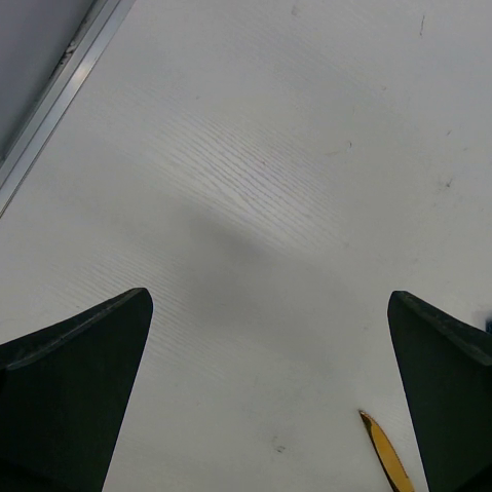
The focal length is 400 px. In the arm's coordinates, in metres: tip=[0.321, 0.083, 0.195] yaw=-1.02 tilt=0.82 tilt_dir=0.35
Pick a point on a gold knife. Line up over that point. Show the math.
Gold knife: pixel (383, 443)
Spot straight below the gripper: (232, 255)
Gap right in the image: about 0.136 m
Gap up in the image: about -0.174 m
Image right, in the arm's axes = (cos(yaw), sin(yaw)) = (cos(-1.02), sin(-1.02)) = (0.523, -0.852)
Image up, in the arm's axes = (-sin(yaw), cos(yaw)) = (0.852, 0.523)
Move = gap right * image right + gap up * image up = 0.136 * (0.523, -0.852) + (-0.174) * (0.852, 0.523) = (-0.077, -0.207) m
Goal = tip + move = (0.321, 0.083) + (-0.077, -0.207) = (0.244, -0.124) m
Length of the move = sqrt((-0.077)^2 + (-0.207)^2) = 0.221 m
Lined up before the move (within 0.02 m)? 0.221 >= 0.02, so no
